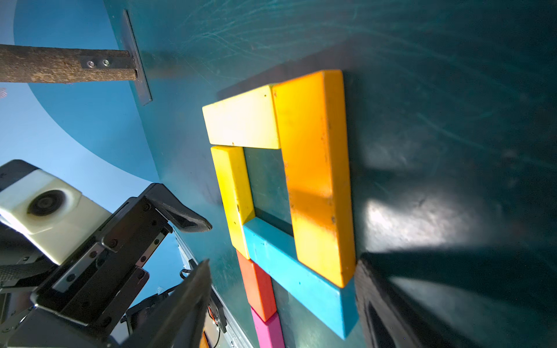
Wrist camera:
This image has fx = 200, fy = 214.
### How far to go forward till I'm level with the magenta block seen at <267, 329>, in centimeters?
~3.4 centimeters

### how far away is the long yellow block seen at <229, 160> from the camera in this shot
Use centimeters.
~14.1 centimeters

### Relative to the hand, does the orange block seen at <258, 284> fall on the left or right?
left

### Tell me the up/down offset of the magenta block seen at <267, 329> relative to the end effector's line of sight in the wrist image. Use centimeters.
11.4 centimeters down

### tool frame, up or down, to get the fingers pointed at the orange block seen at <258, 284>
down

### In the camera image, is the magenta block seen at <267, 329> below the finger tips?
yes

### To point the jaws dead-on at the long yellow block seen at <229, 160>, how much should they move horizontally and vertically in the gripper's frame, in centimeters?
3.6 centimeters left, then 2.9 centimeters up

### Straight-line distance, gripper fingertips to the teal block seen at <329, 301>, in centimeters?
~2.6 centimeters

